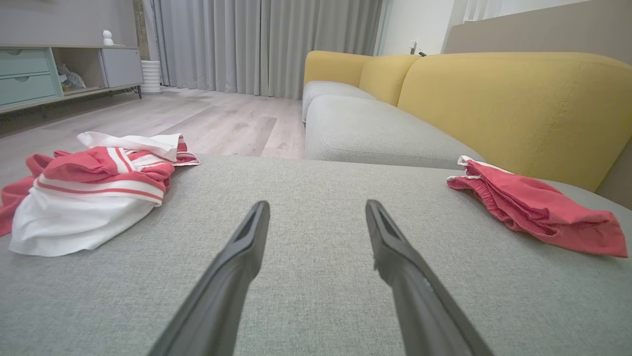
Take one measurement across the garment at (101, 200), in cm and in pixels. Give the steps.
True size ~ 8.9 cm
Opposite edges: (72, 153), (120, 231)
Size in the image = sqrt((120 - 72)**2 + (231 - 153)**2) = 92 px
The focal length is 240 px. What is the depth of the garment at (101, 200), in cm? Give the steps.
Distance from the camera = focal length * true size / size in the image = 240 * 8.9 / 92 = 23.2 cm
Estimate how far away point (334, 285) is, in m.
0.210
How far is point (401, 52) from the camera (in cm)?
245.8
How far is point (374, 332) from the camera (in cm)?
18.0
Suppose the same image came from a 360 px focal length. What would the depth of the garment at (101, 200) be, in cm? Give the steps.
Distance from the camera = focal length * true size / size in the image = 360 * 8.9 / 92 = 34.8 cm
